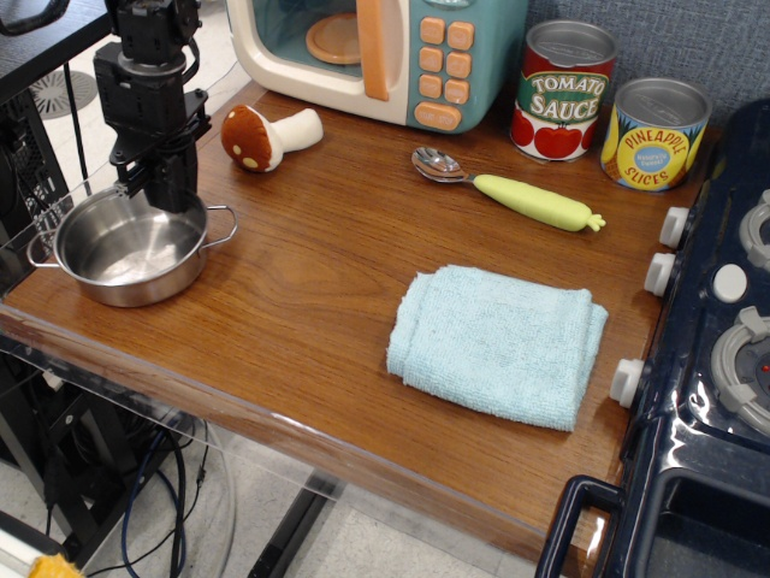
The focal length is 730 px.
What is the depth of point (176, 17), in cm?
42.6
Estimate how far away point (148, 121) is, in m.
0.467
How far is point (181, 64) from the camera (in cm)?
44.7
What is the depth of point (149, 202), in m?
0.513
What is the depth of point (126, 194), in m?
0.463
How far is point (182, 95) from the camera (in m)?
0.474
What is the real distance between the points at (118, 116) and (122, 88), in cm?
2.2
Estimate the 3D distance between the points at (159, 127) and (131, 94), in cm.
2.5
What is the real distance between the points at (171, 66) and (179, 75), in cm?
2.1
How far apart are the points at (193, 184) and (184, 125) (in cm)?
4.8
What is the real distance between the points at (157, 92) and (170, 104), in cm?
1.5
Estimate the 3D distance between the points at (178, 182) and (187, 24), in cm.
10.6
